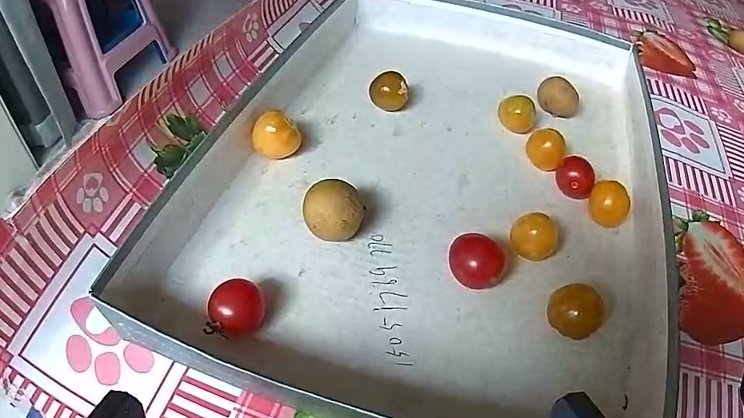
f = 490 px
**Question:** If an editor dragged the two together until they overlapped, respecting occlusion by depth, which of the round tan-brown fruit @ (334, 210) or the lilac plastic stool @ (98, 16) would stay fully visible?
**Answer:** The round tan-brown fruit

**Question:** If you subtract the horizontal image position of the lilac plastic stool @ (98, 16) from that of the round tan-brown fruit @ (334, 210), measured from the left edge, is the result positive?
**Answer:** Yes

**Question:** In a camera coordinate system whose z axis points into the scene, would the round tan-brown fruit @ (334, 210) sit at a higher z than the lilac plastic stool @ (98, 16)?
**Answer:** No

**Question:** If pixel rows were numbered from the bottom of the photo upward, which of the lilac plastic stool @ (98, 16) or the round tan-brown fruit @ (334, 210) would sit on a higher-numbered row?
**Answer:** The lilac plastic stool

